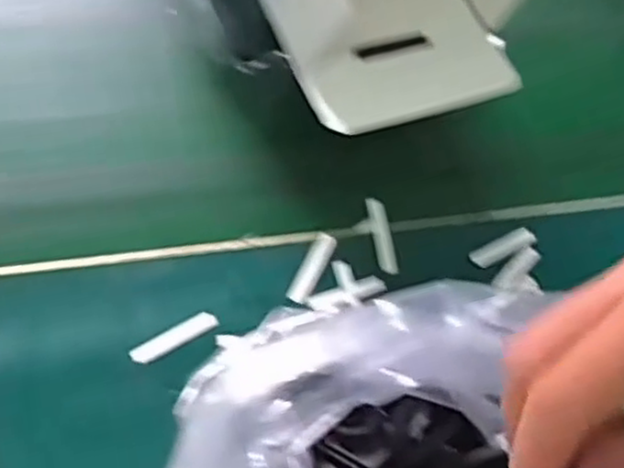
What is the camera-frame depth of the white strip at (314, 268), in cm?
42.2
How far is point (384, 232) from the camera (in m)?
0.44
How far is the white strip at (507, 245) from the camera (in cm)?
45.4
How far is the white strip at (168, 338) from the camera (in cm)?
38.8
